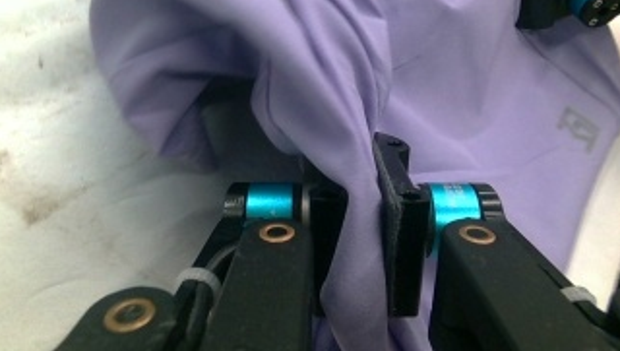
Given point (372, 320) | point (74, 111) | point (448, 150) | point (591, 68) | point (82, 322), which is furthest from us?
point (591, 68)

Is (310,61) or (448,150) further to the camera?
(448,150)

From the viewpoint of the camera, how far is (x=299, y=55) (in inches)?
2.85

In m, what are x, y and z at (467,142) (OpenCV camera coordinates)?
(0.056, -0.012, 0.148)

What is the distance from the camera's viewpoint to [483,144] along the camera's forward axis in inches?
5.98

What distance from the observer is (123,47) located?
8.1cm

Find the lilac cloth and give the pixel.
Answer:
(446,78)

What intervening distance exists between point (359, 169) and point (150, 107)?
0.043 metres

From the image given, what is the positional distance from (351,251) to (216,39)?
0.048 metres

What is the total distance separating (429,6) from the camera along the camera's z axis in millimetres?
114

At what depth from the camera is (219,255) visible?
0.079m

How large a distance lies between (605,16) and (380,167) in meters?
0.150

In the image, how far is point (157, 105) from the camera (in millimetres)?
83

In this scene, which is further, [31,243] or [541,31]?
[541,31]

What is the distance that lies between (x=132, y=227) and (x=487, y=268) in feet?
0.270

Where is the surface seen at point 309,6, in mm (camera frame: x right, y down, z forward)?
(0, -32, 79)

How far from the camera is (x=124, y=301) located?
0.061 meters

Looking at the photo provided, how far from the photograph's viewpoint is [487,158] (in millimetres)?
149
